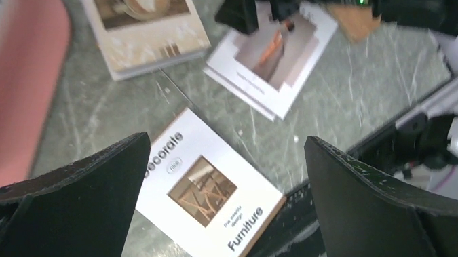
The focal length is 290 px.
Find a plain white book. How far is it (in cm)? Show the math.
Pixel: (210, 201)
Endpoints: (167, 234), (239, 154)
Span in pixels = sqrt((239 - 167)^2 + (234 - 154)^2) = 108 px
Actual span: about 15.4 cm
Depth = focal length * actual span / span in pixels = 290 * 15.4 / 108 = 41.4 cm
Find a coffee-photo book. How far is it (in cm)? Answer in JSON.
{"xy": [149, 32], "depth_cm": 43.4}
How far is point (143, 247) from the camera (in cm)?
44.0
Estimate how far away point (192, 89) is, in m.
0.498
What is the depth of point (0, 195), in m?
0.072
